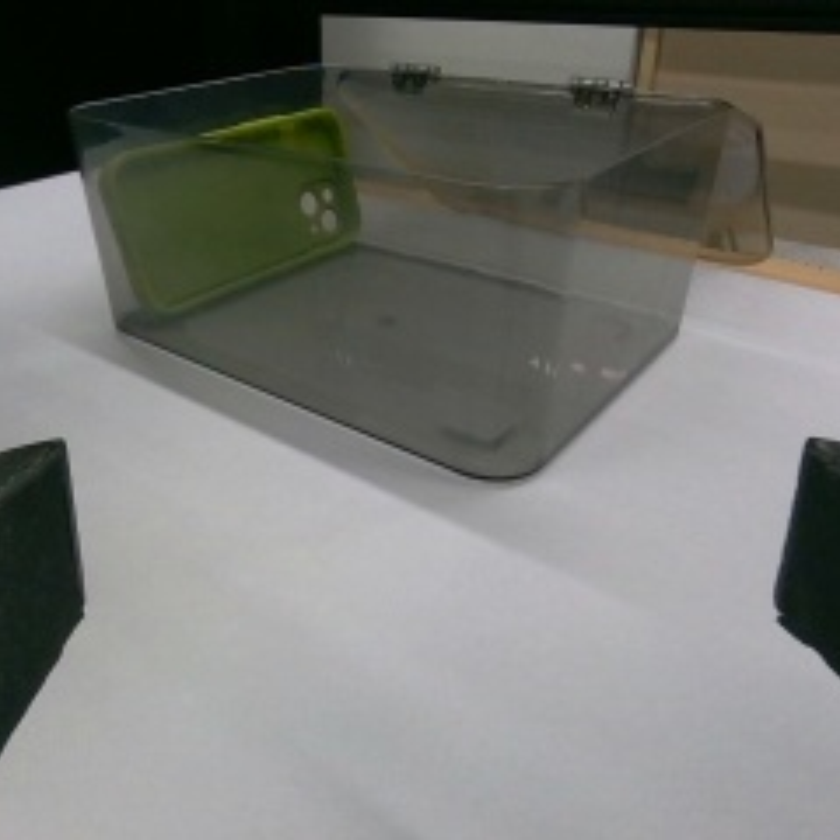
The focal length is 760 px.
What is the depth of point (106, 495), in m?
0.255
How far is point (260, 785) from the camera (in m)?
0.165
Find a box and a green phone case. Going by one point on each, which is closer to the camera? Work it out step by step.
Box: pixel (404, 239), depth: about 22.9 cm
Green phone case: pixel (232, 201), depth: about 27.1 cm
Depths: 22.9 < 27.1
Closer to the camera: box
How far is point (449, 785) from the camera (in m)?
0.165
